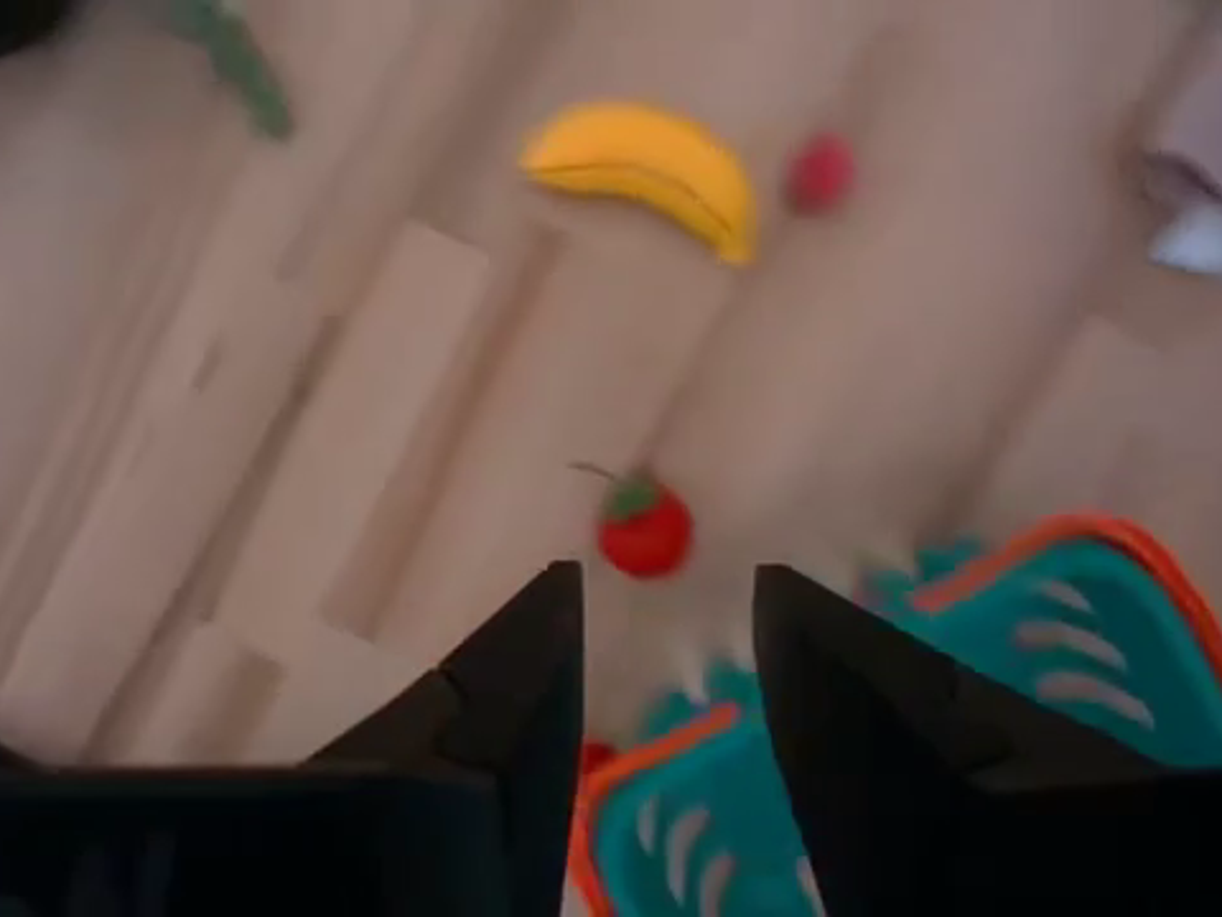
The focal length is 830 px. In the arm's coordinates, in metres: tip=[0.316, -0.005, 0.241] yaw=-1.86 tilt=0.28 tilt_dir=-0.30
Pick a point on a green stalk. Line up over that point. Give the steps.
Green stalk: at (632, 497)
Spot straight below the gripper: (618, 471)
Error right in the picture ≈ 0.005 m
Error up in the picture ≈ -0.010 m
Picture right, in the arm's axes = (cos(yaw), sin(yaw)) = (cos(-1.86), sin(-1.86)) = (-0.285, -0.958)
Picture up, in the arm's axes = (-sin(yaw), cos(yaw)) = (0.958, -0.285)
Move = error right × picture right + error up × picture up = 0.005 × (-0.285, -0.958) + (-0.010) × (0.958, -0.285) = (-0.011, -0.002) m
Target = tip + move = (0.316, -0.005) + (-0.011, -0.002) = (0.305, -0.007) m
Distance to move = √((-0.011)² + (-0.002)²) = 0.011 m
Already lined up (within 0.02 m)? 0.011 < 0.02, so yes
